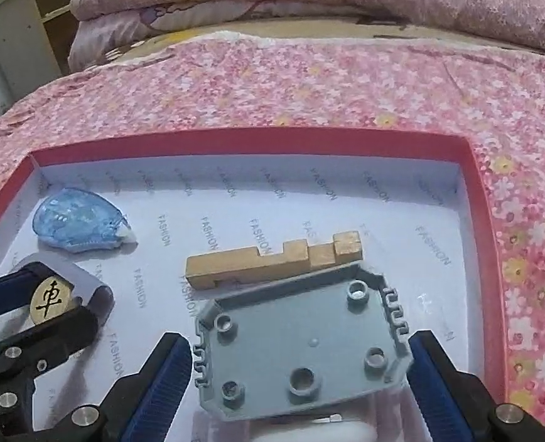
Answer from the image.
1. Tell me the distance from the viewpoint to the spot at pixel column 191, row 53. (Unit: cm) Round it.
Maybe 40 cm.
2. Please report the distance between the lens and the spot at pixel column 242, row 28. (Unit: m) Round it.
The spot at pixel column 242, row 28 sits about 0.58 m away.
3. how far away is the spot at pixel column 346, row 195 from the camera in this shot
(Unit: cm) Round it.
I'd say 19 cm.
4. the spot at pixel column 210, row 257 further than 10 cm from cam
Yep.
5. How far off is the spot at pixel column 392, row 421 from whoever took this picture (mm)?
It's about 118 mm away.
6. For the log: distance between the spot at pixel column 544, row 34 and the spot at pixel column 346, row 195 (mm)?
~435 mm
